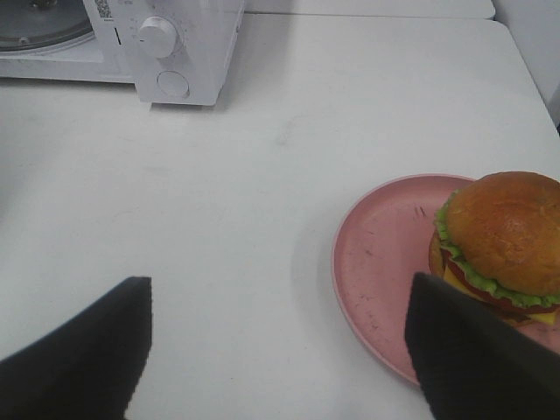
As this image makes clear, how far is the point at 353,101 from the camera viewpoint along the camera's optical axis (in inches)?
21.49

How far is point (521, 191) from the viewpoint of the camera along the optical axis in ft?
1.04

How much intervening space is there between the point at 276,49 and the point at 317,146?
0.661ft

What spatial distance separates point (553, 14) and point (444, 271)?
1.318ft

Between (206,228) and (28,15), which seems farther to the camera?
(28,15)

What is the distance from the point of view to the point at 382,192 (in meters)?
0.42

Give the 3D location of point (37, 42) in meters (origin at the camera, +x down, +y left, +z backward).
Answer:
(-0.183, 0.293, -0.533)

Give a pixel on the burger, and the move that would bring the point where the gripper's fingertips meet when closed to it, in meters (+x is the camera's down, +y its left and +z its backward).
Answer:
[503,237], offset (-0.001, -0.156, -0.188)

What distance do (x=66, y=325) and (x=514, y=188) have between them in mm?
318

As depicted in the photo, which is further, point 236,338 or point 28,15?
point 28,15

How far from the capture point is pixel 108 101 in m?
0.55

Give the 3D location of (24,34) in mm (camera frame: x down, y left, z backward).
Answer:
(-198, 316, -547)

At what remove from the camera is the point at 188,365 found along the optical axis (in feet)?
1.14

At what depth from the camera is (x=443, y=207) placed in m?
0.37

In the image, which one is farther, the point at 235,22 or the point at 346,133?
the point at 235,22

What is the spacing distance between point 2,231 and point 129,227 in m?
0.12

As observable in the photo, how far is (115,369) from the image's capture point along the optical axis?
0.311 ft

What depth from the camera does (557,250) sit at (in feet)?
0.97

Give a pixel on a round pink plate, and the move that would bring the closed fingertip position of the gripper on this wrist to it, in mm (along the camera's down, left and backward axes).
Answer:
(376, 263), offset (31, -87, -271)
